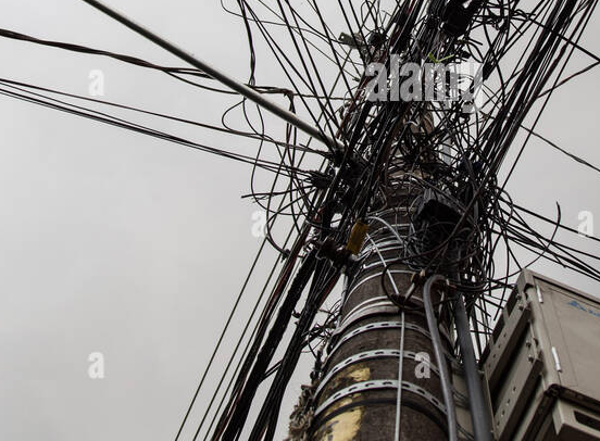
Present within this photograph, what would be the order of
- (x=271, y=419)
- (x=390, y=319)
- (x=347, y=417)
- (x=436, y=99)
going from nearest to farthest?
(x=347, y=417) < (x=390, y=319) < (x=271, y=419) < (x=436, y=99)

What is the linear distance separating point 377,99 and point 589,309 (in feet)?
5.57

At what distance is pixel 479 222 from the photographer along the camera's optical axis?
327 centimetres

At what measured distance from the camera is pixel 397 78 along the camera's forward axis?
3.91 meters

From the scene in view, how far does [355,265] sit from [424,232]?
443mm

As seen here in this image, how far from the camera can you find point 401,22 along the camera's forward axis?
4.36 metres

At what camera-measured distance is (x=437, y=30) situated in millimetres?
4090

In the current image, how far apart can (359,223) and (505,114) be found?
1303 millimetres

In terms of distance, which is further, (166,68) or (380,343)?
(166,68)

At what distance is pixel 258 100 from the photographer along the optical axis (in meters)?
2.71

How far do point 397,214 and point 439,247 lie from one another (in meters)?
0.52

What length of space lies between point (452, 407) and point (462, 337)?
0.58 metres

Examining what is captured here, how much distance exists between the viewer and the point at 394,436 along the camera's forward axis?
1.84 meters

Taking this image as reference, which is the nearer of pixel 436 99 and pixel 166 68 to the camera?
pixel 166 68

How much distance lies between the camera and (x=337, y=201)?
378cm

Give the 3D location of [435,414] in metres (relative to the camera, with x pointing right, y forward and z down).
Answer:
(0.38, 1.97, 0.53)

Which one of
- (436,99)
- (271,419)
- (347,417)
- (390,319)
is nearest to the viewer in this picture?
(347,417)

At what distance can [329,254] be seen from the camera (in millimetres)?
3354

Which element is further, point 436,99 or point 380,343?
point 436,99

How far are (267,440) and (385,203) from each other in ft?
3.88

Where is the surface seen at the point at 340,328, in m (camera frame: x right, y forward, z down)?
(0.16, 2.50, 0.37)

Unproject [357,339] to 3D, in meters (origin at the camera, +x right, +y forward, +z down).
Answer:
(0.20, 2.30, 0.37)

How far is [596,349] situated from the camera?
227 centimetres
